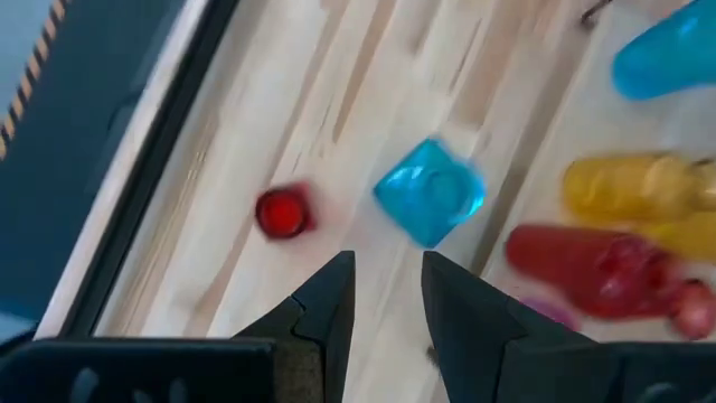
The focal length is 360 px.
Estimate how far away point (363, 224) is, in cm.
36.6
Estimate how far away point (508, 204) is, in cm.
38.6
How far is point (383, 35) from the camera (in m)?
0.370
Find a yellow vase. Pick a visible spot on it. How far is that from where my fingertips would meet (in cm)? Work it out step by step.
Where the fingertips would meet: at (393, 268), depth ≈ 11.0 cm
Yellow vase: at (628, 186), depth ≈ 27.7 cm
Forward = object depth - fingertip depth = 27.7 - 11.0 = 16.7 cm
Right of the fingertips ≈ 19.7 cm
Down from the fingertips ≈ -3.3 cm
Straight-line distance = √(forward² + right² + down²) = √(16.7² + 19.7² + (-3.3)²) = 26.0 cm
